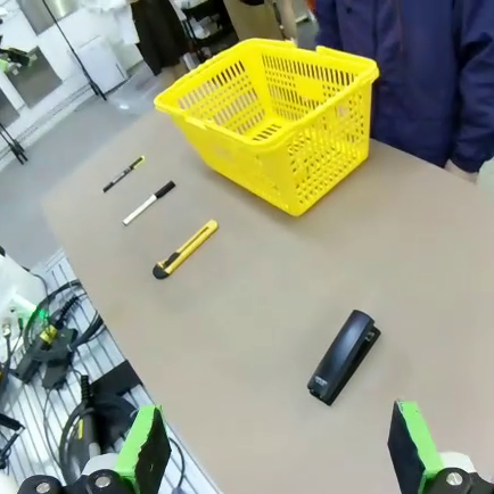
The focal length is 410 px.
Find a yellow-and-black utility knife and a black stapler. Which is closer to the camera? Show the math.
Yellow-and-black utility knife: at (187, 247), depth ≈ 71.5 cm
Black stapler: at (343, 356), depth ≈ 48.0 cm
Depths: 48.0 < 71.5
Closer: black stapler
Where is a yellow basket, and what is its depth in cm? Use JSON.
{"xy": [250, 113], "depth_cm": 84.3}
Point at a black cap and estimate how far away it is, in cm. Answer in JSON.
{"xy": [167, 188], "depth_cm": 84.4}
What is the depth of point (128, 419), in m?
0.714
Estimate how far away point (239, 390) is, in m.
0.545
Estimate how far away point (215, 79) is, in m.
0.772
